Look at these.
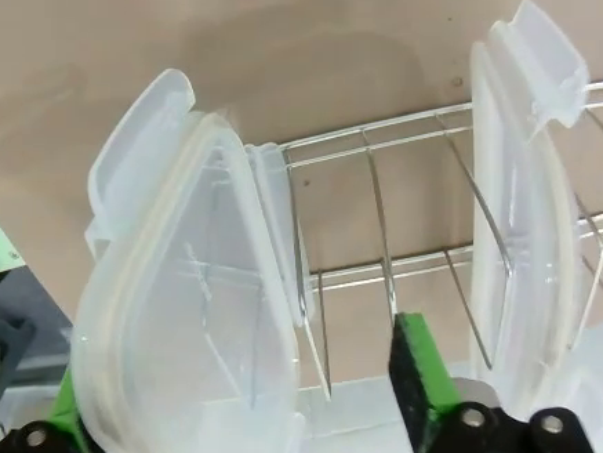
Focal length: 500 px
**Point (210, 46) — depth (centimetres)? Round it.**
Estimated at 21 cm.

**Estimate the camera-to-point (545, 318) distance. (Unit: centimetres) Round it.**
Estimated at 13 cm.

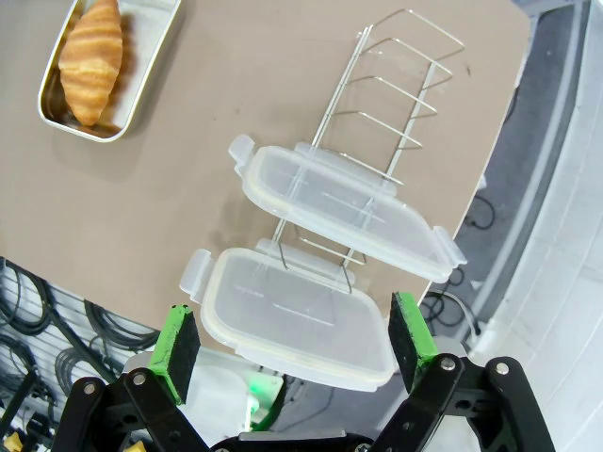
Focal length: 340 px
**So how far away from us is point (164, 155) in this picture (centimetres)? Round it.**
Maybe 36 cm.

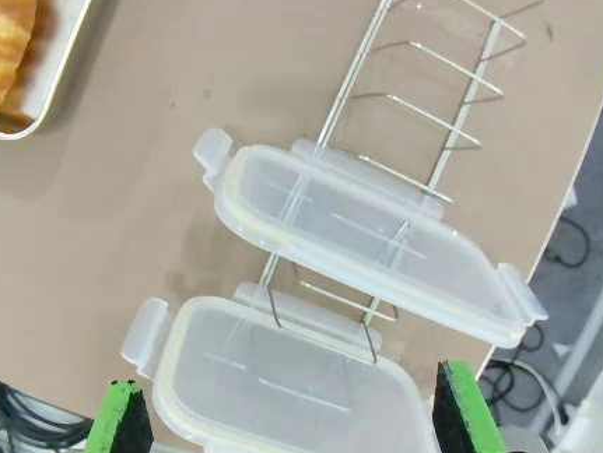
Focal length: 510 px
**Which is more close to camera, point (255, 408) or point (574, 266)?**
Point (255, 408) is the nearer one.

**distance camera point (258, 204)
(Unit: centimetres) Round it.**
26 cm.

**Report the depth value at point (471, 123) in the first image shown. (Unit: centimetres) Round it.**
It's roughly 24 cm from the lens.

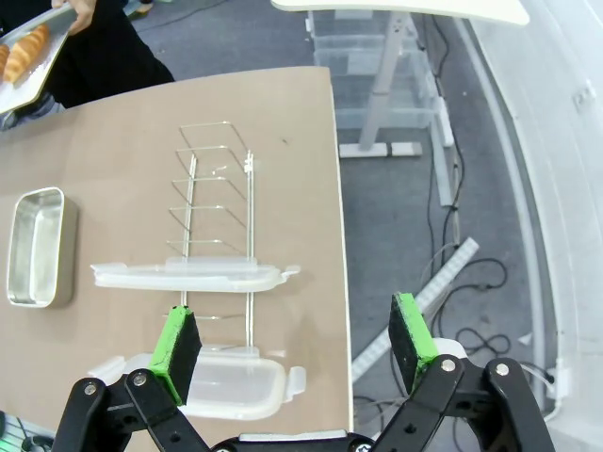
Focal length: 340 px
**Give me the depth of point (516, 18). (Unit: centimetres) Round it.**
Around 55 cm.

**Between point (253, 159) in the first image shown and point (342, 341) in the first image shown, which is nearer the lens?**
Closer: point (253, 159) in the first image shown

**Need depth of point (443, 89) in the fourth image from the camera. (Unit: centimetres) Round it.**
The depth is 170 cm.

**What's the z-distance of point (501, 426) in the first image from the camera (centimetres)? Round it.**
Somewhere near 10 cm.

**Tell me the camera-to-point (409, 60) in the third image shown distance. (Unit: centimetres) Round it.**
I'd estimate 38 cm.

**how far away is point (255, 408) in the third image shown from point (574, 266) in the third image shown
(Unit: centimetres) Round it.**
Looks like 146 cm.

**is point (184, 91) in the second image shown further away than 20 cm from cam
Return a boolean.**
true

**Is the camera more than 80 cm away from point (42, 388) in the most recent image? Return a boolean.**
false

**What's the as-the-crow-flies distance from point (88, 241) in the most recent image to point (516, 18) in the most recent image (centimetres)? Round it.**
About 94 cm apart.

